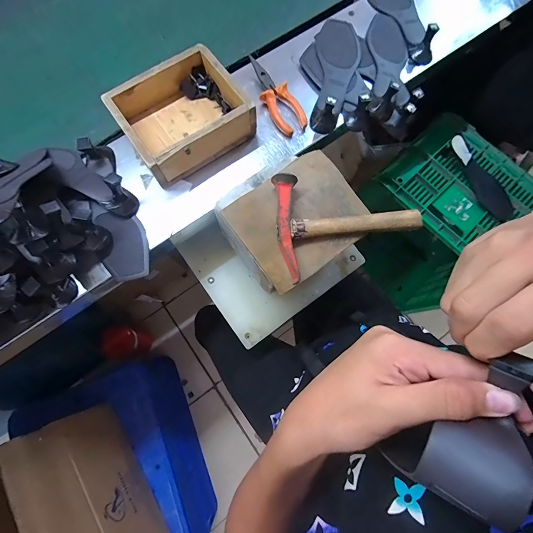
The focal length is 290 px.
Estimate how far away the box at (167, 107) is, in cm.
45.4
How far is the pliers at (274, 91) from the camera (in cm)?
49.0
